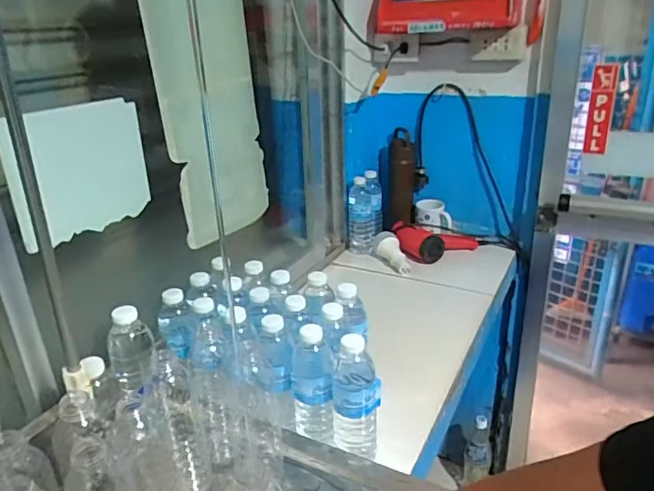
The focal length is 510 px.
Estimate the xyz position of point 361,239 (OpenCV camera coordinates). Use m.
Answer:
(0.092, -0.016, 1.356)

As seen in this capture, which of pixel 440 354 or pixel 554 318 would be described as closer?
pixel 440 354

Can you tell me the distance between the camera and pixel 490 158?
1369 mm

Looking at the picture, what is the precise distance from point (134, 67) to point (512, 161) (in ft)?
3.103

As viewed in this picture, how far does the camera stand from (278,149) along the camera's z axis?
54.71 inches

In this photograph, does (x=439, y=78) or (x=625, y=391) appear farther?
(x=625, y=391)

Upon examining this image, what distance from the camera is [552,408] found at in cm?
207.3

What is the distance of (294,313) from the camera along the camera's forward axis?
0.783m

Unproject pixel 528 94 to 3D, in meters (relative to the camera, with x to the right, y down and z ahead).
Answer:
(0.483, -0.361, 1.225)

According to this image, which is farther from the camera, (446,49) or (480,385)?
(480,385)

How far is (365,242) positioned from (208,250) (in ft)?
1.809

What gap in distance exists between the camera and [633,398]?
2245mm

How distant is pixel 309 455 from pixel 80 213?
0.455 metres

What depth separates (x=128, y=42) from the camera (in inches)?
40.41

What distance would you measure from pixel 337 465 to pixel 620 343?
2.187 metres

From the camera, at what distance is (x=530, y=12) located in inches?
42.48

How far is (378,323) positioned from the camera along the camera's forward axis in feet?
3.916

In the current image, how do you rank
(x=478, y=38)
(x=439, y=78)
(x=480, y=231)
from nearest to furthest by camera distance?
(x=478, y=38) < (x=439, y=78) < (x=480, y=231)

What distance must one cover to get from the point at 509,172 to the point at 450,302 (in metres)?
0.421

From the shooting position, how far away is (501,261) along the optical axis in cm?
130.0

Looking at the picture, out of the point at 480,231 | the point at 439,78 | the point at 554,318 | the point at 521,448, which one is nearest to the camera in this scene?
the point at 439,78

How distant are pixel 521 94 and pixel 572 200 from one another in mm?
284

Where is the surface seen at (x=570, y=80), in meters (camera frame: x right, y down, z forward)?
(0.576, -0.390, 1.211)
